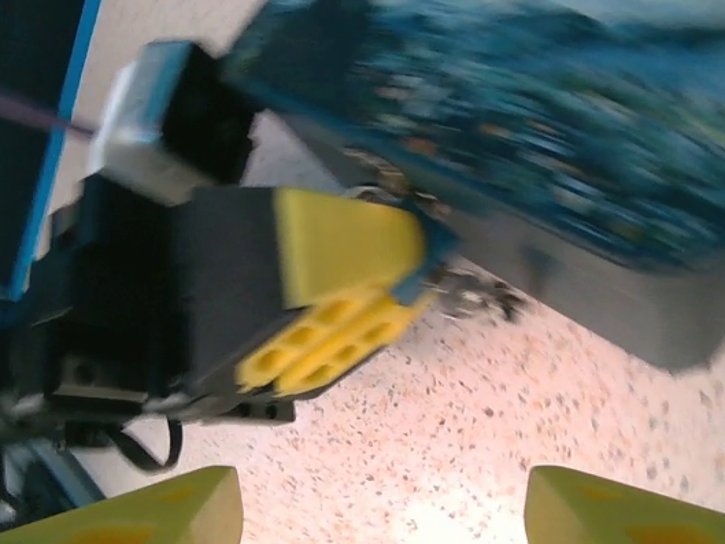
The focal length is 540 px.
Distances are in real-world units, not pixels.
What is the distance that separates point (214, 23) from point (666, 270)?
40.7 centimetres

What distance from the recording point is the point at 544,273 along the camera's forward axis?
5.34 inches

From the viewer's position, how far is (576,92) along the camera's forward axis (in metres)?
0.110

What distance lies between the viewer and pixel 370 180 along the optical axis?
6.59 inches

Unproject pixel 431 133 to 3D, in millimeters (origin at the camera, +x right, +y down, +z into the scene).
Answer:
(16, -32, 127)

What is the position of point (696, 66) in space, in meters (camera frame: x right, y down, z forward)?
(0.065, -0.040, 0.103)

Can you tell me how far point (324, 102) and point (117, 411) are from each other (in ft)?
0.346

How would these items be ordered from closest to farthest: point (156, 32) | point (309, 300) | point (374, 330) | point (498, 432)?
point (309, 300)
point (374, 330)
point (498, 432)
point (156, 32)

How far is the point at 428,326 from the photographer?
0.243m

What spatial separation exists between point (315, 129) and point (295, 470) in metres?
0.193

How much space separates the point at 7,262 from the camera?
0.646m

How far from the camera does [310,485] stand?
0.273m

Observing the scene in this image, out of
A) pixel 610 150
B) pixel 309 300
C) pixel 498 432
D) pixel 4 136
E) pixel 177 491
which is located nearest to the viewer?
pixel 177 491

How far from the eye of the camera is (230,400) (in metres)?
0.156

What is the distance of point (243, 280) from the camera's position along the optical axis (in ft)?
0.461

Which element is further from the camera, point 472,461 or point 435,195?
point 472,461

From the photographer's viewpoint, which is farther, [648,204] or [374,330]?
[374,330]

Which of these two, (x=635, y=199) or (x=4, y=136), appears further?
(x=4, y=136)

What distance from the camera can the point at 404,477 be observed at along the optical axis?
23.7 centimetres

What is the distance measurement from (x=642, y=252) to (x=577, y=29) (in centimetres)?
5.3

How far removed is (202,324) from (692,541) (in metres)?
0.116

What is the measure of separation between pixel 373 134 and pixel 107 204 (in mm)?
79

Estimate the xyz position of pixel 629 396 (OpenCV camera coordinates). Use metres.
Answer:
(0.094, 0.044, 0.183)
